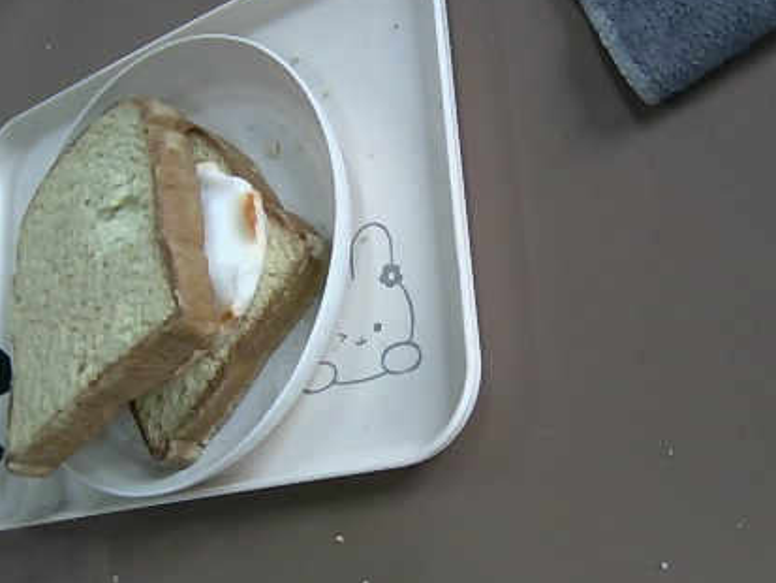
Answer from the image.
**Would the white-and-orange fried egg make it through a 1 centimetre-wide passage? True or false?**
False

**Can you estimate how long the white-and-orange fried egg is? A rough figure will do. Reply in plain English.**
Looks like 6 centimetres.

